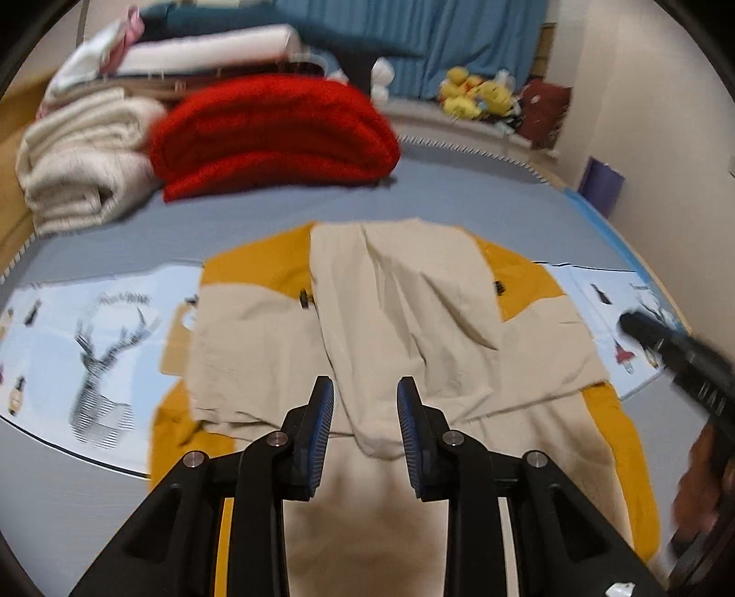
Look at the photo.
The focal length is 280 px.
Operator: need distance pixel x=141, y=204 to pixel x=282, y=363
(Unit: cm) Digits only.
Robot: 61.7
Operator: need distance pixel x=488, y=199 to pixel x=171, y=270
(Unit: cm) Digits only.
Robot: 75.5
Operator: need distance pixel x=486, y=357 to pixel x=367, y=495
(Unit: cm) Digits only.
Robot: 18.9
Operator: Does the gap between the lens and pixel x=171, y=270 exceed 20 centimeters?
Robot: yes
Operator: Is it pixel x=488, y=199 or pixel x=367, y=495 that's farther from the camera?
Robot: pixel x=488, y=199
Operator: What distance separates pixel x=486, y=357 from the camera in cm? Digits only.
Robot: 28.9
